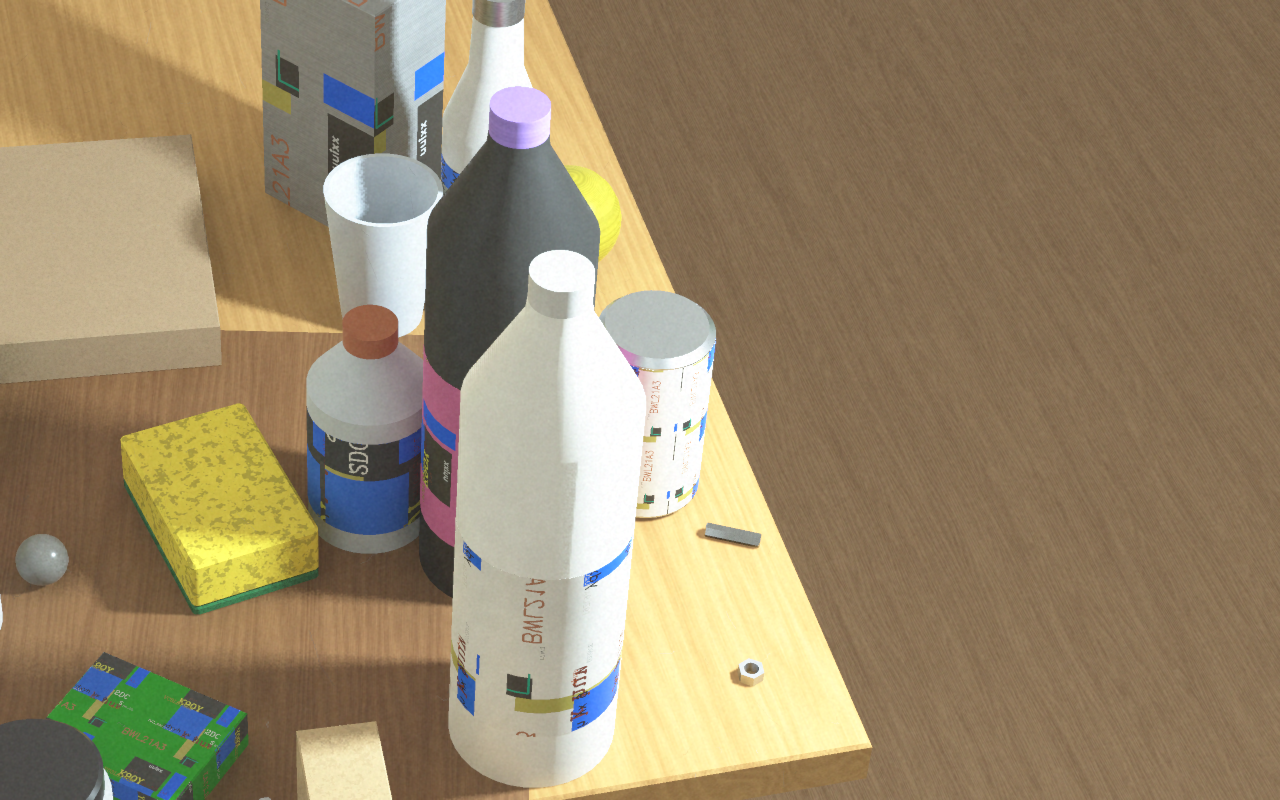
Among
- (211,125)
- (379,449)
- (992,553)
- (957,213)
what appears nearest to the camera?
(379,449)

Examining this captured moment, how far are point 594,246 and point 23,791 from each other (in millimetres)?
388

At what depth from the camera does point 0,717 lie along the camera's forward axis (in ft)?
4.692

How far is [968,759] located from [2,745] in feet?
4.573

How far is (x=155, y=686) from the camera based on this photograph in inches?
55.88

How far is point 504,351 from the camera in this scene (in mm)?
1267

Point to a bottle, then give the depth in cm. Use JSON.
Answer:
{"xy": [365, 436], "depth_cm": 147.7}

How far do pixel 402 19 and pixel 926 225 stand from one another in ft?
4.982

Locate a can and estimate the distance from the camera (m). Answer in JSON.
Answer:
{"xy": [671, 387], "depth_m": 1.503}

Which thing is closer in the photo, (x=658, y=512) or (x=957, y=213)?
(x=658, y=512)

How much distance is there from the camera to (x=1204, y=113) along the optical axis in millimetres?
3285

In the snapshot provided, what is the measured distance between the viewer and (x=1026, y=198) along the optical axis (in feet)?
10.287

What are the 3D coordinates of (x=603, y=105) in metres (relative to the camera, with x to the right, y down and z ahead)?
(-0.043, -0.345, 3.210)

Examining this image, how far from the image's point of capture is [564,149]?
5.995 feet

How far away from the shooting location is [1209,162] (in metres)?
3.212

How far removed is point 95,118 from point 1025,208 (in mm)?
1531

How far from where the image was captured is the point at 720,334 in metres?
2.920

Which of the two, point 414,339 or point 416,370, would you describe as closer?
point 416,370

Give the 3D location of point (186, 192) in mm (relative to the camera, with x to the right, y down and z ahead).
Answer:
(-283, -130, 1713)
